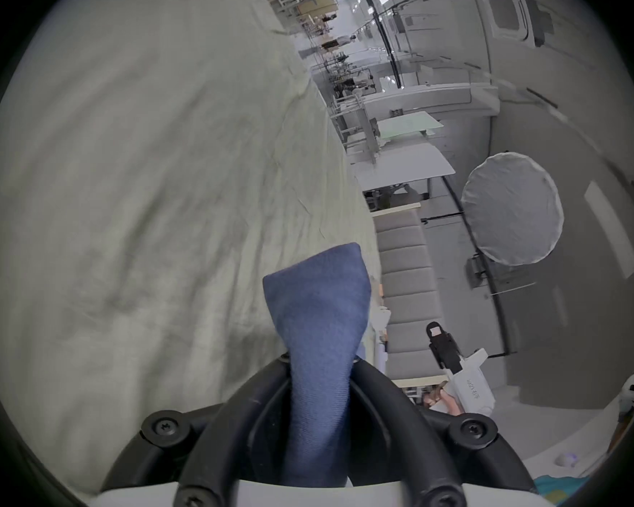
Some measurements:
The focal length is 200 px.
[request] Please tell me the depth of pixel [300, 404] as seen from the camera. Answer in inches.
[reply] The camera is separated from pixel [300, 404] by 2.7in.
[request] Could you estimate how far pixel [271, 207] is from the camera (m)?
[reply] Looking through the camera, pixel [271, 207] is about 0.270m away.
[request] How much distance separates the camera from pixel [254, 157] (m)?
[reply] The camera is separated from pixel [254, 157] by 0.249m.
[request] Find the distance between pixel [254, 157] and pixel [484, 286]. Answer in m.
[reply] A string stretched from pixel [254, 157] to pixel [484, 286] would measure 7.309m.
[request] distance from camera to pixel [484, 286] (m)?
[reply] In camera coordinates, pixel [484, 286] has a depth of 5.046m.
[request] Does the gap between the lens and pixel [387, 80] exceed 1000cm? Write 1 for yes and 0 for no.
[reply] 0
